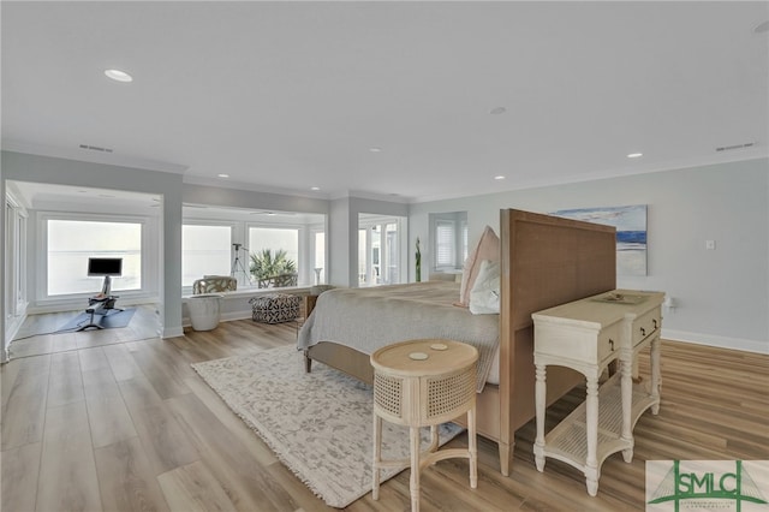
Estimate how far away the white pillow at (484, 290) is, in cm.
207.8
